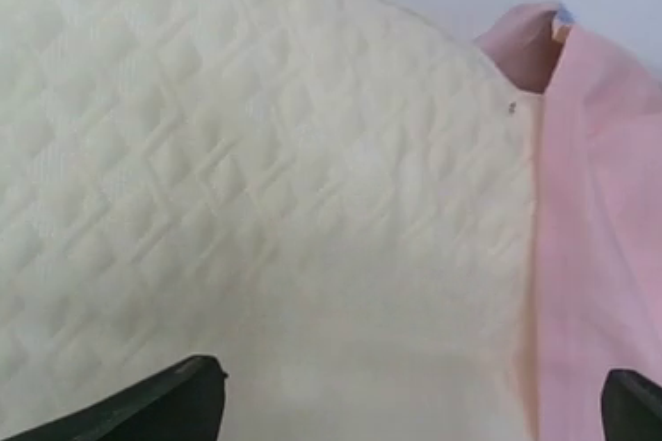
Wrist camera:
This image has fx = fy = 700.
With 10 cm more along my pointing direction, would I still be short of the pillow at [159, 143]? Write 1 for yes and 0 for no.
0

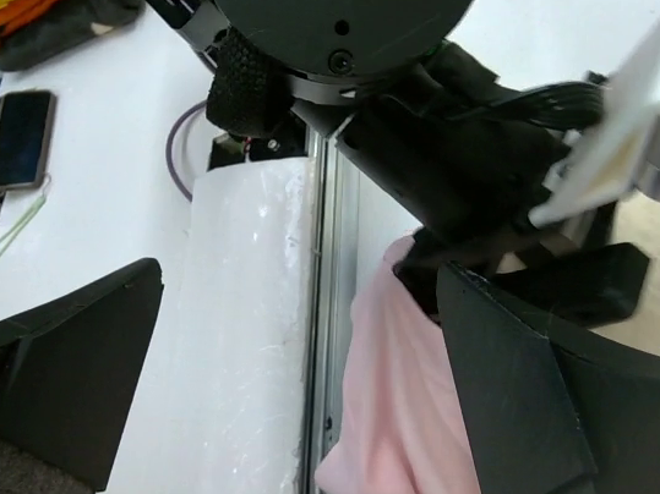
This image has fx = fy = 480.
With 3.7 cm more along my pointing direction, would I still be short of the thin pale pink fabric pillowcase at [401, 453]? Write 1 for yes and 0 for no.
0

